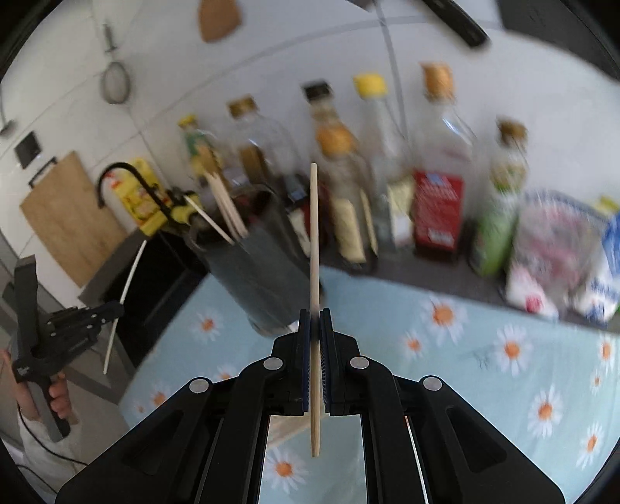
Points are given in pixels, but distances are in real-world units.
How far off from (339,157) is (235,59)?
26.8cm

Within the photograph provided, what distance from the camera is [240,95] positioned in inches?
12.84

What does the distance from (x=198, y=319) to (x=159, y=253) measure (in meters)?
0.462

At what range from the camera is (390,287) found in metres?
0.305

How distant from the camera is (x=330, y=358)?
85mm

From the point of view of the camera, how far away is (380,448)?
42 millimetres

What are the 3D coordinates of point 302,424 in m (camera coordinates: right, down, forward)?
(-0.008, 0.180, 0.213)

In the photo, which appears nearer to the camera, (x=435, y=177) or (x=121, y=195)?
(x=435, y=177)

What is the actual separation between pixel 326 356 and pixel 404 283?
0.811 ft

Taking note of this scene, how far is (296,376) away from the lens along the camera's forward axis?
77 mm

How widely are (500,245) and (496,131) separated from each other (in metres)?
0.138

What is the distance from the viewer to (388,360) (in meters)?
0.240

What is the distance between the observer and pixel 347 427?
7.90 inches

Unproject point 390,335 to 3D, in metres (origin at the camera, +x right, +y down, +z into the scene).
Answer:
(0.096, 0.091, 0.260)

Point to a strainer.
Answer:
(114, 83)

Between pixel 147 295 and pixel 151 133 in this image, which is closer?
pixel 151 133

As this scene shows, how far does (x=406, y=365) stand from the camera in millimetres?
229
